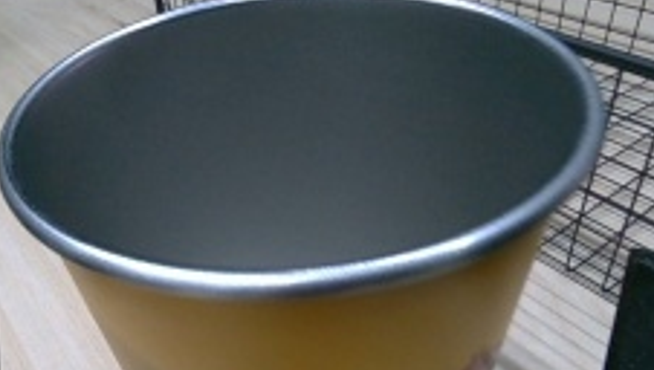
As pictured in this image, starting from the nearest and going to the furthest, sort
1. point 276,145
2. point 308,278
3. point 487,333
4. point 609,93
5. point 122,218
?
point 308,278, point 487,333, point 122,218, point 276,145, point 609,93

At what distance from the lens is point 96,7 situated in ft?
1.510

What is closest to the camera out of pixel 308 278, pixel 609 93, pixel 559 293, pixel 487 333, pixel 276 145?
pixel 308 278

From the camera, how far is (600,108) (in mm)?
86

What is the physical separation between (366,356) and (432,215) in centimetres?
6.7

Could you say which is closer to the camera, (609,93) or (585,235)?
(585,235)

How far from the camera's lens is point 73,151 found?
0.351 feet

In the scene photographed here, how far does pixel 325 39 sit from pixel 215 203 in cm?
4.4

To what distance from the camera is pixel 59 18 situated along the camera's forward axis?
44.7 centimetres

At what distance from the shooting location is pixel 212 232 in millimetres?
147

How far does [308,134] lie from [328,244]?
31 millimetres

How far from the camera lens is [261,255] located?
157 mm

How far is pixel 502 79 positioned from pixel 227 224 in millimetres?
70

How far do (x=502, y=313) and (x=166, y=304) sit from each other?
46 millimetres

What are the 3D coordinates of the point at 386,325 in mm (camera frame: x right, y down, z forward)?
(6, 15, 70)

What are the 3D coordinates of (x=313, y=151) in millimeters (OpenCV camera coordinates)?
(-3, -7, 145)

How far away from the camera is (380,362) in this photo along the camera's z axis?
0.075 meters

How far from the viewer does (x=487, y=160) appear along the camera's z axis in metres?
0.119

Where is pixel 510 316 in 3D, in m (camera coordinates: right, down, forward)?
(0.026, 0.019, 0.094)

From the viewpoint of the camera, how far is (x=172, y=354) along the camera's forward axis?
0.247ft

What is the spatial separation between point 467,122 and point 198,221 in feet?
0.204

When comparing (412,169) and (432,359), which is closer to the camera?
(432,359)

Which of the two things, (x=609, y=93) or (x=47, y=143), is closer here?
(x=47, y=143)
